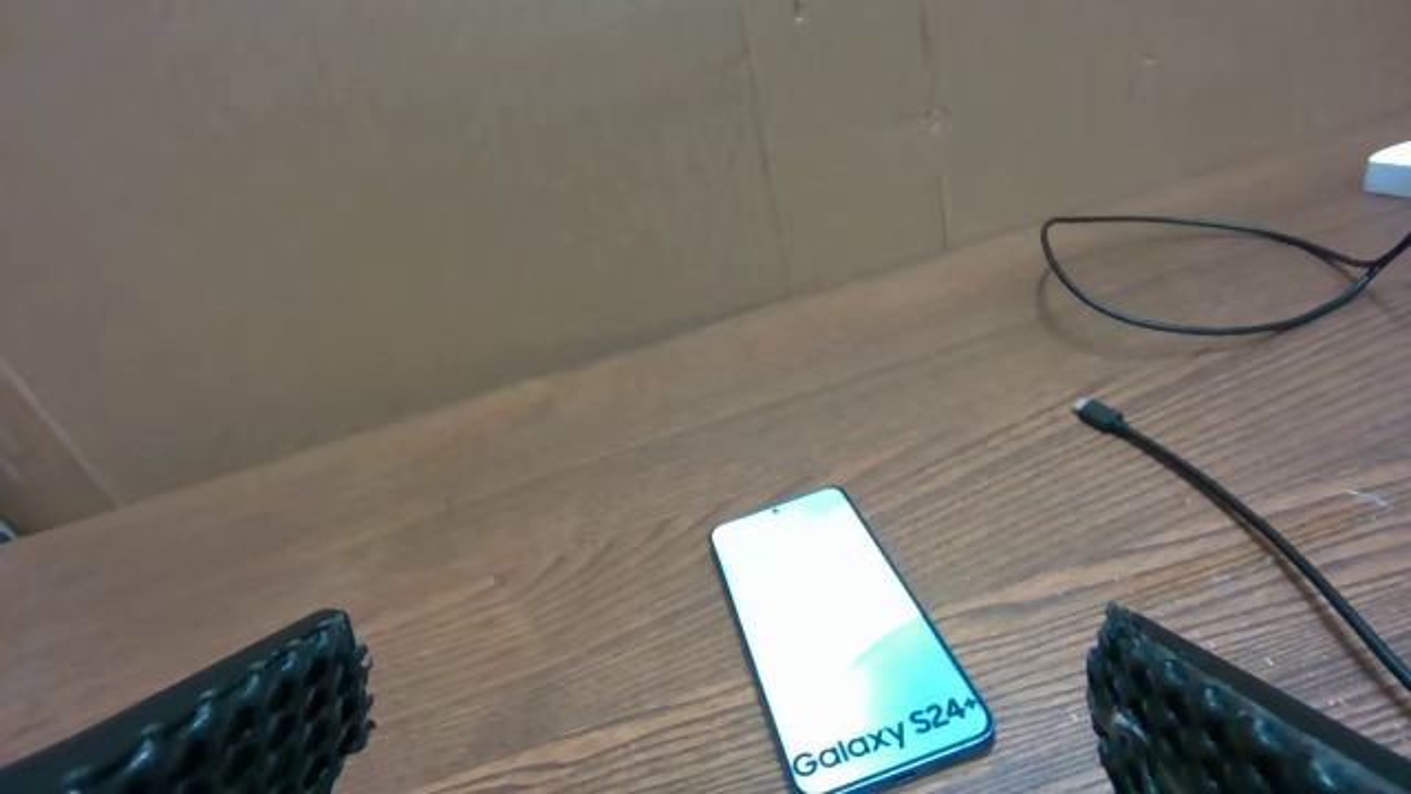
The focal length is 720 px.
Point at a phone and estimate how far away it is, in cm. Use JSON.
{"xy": [878, 715], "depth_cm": 26.1}
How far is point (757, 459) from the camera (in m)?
0.436
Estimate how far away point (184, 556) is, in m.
0.507
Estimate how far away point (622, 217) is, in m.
0.592
